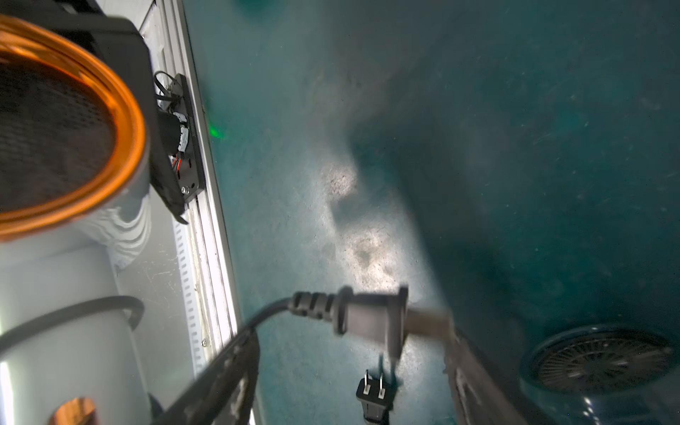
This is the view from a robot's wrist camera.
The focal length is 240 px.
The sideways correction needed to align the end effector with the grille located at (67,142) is 10 cm left.
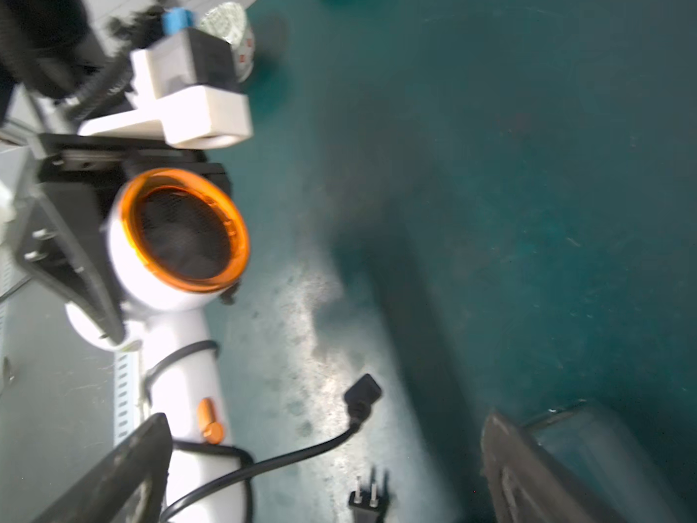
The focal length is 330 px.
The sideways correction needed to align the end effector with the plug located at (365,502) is 3 cm right.
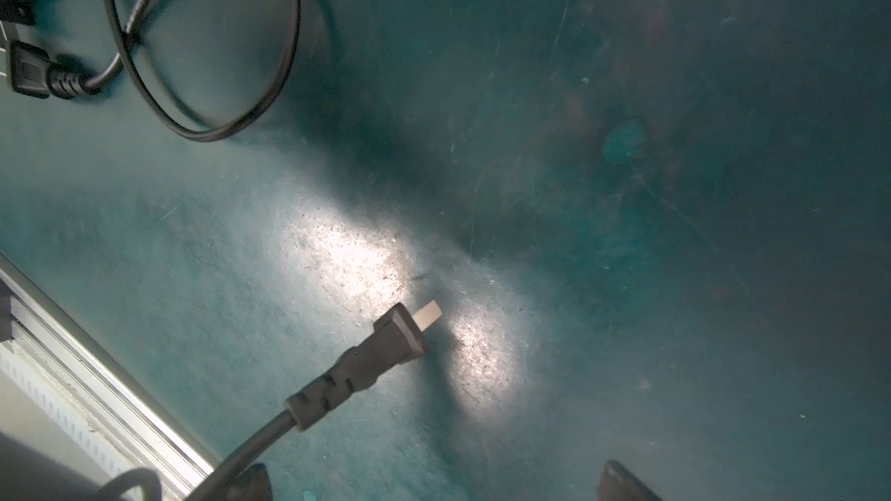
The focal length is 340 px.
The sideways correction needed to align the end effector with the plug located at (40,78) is 24 cm left.
